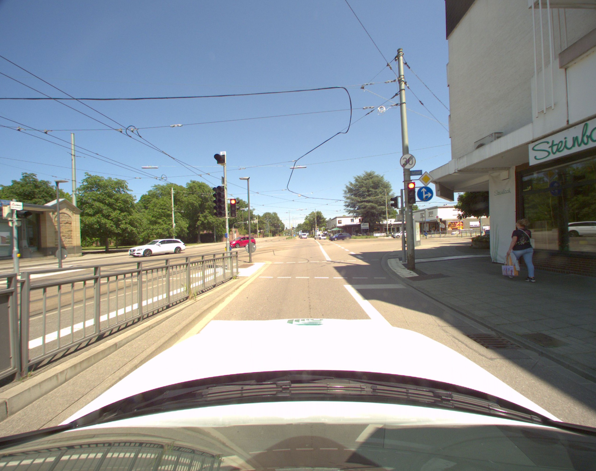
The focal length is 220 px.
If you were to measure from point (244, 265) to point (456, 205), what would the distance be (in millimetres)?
15364

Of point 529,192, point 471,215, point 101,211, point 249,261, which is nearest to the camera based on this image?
point 529,192

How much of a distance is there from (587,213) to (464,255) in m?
5.20

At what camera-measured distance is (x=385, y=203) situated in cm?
5954

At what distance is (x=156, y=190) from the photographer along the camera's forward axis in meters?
48.3

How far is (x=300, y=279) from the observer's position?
7546 millimetres

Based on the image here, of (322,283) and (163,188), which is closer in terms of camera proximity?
(322,283)

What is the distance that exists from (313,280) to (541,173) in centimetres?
827

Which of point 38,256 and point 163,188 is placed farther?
point 163,188

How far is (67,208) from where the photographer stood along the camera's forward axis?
21.0 meters

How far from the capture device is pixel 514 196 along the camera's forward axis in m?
7.37

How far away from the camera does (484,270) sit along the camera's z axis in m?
7.14

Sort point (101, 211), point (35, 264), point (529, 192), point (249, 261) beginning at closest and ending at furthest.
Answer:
point (529, 192), point (249, 261), point (35, 264), point (101, 211)

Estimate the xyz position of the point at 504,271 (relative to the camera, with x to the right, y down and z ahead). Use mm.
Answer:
(5452, 1004, 6006)

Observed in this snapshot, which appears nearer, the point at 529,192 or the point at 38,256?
the point at 529,192

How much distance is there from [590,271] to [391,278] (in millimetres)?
4663

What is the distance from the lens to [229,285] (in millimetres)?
6498

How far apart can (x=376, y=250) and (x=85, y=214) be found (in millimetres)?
31696

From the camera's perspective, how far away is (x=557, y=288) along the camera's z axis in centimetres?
485

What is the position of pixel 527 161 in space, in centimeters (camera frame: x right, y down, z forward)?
(536, -169, 529)

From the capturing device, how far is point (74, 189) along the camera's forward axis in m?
22.7

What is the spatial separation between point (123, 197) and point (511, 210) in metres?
34.7

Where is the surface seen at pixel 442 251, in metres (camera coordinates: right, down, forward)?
(8.64, 1.04, 13.78)
